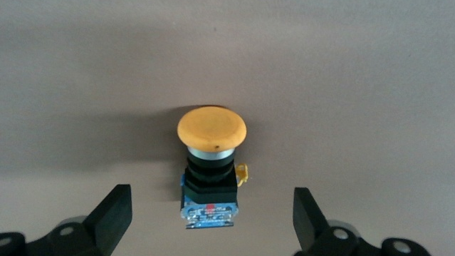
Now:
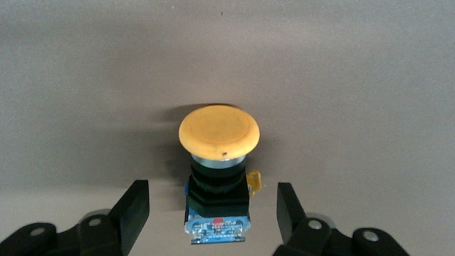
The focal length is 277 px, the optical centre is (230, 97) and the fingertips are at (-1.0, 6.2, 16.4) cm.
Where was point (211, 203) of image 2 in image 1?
[204, 191]
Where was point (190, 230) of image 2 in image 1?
[185, 216]
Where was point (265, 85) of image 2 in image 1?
[253, 89]
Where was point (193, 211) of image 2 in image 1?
[188, 198]
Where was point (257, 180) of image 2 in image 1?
[244, 171]
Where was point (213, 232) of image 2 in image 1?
[205, 217]
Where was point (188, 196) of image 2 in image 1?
[184, 185]
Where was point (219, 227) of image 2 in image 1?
[211, 213]
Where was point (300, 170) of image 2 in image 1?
[282, 162]
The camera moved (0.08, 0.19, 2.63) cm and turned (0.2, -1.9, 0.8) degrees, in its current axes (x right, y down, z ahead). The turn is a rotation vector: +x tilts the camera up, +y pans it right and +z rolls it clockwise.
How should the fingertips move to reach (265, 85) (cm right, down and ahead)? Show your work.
In image 1: (253, 89)
Lens distortion: small
Corrected for the turn = (253, 89) rotated by (-0.2, 1.9, -0.8) degrees = (262, 90)
Parallax in y = 90 - 85 = 5 px, too small to triangulate
Depth ≈ 14.7 cm
Right of the camera = (x - centre x) · depth / focal length = (265 - 230) · 14.7 / 277 = 1.9 cm
Down from the camera = (y - centre y) · depth / focal length = (85 - 97) · 14.7 / 277 = -0.6 cm
Offset = (right, down, depth) - fingertips = (1.9, -0.6, 14.7) - (-1.0, 6.2, 16.4) = (2.9, -6.8, -1.7) cm
If I closed now, would that point be between the fingertips? no
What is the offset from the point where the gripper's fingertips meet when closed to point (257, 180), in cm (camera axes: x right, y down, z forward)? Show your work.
In image 1: (244, 171)
Lens distortion: small
Corrected for the turn = (244, 171) rotated by (-0.2, 1.9, -0.8) degrees = (254, 172)
Parallax in y = 172 - 180 = -8 px, too small to triangulate
Depth ≈ 15.8 cm
Right of the camera = (x - centre x) · depth / focal length = (257 - 230) · 15.8 / 277 = 1.5 cm
Down from the camera = (y - centre y) · depth / focal length = (180 - 97) · 15.8 / 277 = 4.7 cm
Offset = (right, down, depth) - fingertips = (1.5, 4.7, 15.8) - (-1.0, 6.2, 16.4) = (2.5, -1.5, -0.6) cm
If I closed now, would that point be between the fingertips? maybe
